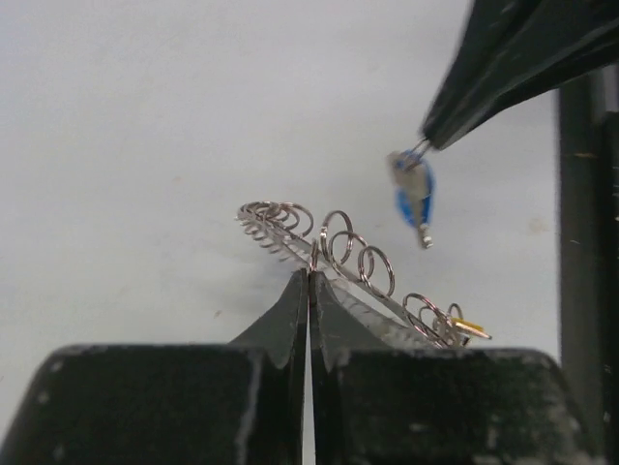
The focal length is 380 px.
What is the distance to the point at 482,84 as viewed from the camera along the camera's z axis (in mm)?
117

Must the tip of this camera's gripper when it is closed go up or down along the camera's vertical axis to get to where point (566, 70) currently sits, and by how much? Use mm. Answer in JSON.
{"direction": "up", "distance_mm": 74}

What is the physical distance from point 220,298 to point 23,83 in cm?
34.5

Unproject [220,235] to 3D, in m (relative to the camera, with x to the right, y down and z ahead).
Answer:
(-0.078, 0.000, 0.319)

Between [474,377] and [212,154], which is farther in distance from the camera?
[212,154]

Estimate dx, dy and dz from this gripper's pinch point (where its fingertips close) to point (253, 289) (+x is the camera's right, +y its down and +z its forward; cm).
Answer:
(-4.5, 2.5, 15.0)

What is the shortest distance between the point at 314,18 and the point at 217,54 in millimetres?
109

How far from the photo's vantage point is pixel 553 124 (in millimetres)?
320

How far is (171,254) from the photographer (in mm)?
319

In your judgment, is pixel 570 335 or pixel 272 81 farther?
pixel 272 81

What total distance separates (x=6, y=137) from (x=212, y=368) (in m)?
0.484

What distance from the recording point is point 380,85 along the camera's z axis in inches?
13.90

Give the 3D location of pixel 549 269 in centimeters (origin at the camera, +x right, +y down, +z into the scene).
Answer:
(17.6, 2.5, 27.8)

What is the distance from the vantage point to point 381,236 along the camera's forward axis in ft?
0.988

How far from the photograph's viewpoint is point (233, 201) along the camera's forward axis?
1.081 feet

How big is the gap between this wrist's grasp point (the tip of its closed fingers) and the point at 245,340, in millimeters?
68

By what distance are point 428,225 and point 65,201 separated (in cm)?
33.0

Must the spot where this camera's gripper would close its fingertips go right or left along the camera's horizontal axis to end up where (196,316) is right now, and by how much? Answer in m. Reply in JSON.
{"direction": "left", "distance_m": 0.090}

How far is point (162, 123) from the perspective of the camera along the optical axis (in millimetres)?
369

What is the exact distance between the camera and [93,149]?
0.369 m

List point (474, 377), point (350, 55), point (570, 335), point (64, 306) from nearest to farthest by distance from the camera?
point (474, 377)
point (570, 335)
point (64, 306)
point (350, 55)

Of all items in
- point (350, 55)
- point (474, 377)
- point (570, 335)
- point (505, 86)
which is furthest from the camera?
point (350, 55)

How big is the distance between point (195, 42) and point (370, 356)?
447mm

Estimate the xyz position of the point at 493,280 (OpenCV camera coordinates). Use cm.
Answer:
(13.4, 3.3, 27.9)

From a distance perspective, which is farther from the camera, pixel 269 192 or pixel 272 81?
pixel 272 81

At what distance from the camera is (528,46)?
99mm

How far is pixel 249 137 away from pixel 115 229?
0.146m
